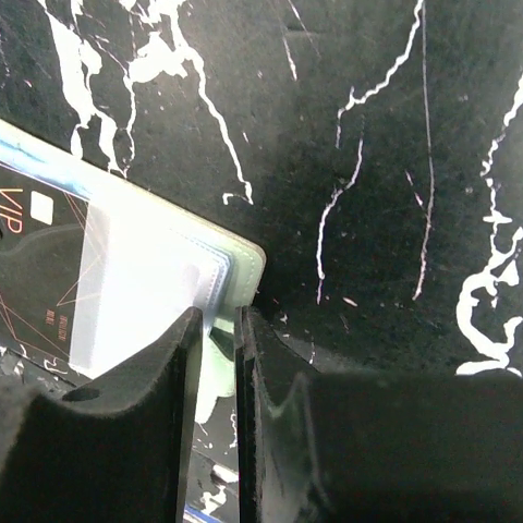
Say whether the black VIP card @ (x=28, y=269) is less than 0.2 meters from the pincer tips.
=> yes
